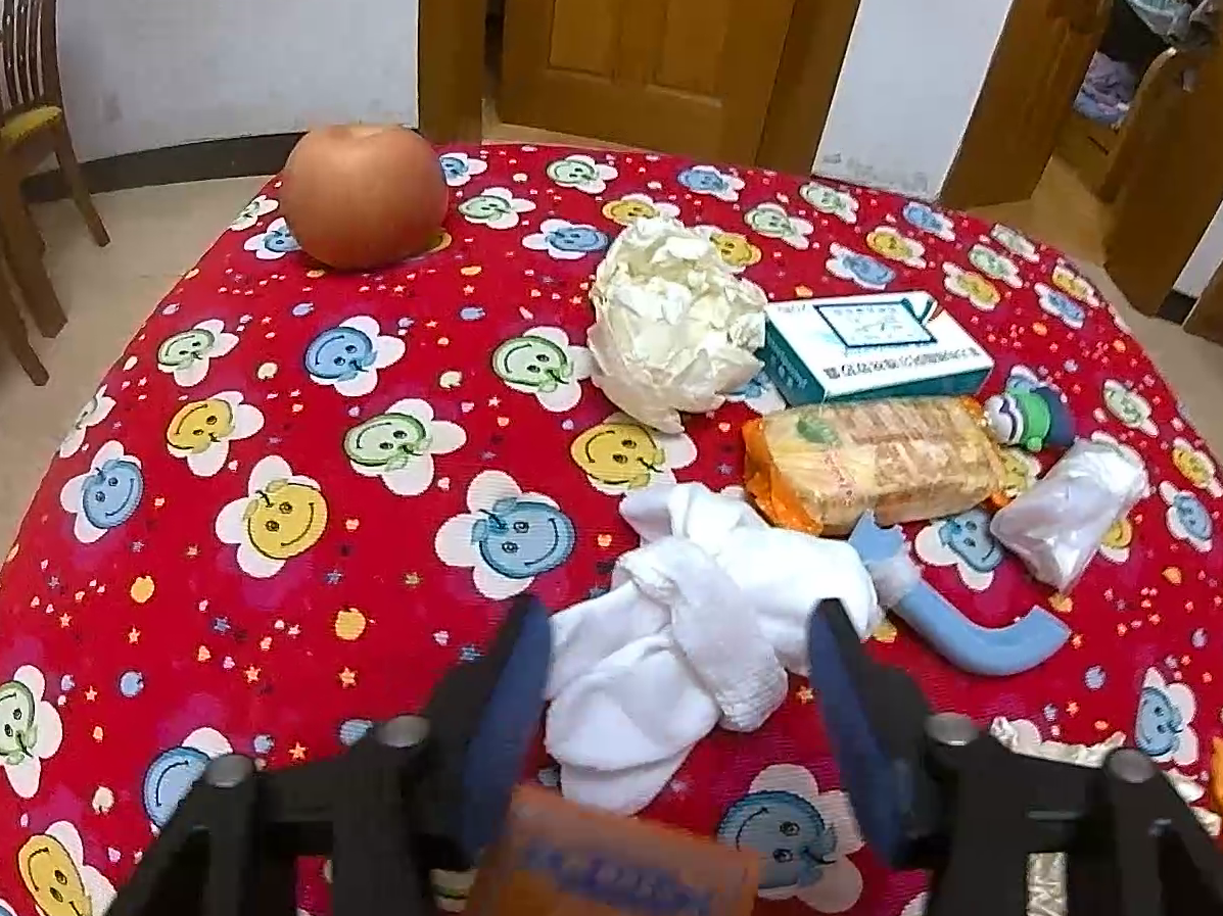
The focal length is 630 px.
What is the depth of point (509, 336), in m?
0.22
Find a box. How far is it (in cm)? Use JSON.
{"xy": [859, 346], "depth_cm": 21.9}
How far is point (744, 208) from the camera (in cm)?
31.9
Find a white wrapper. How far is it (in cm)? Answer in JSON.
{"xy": [678, 328], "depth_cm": 19.1}
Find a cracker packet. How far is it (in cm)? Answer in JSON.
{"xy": [916, 458], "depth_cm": 18.7}
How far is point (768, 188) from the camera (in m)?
0.34
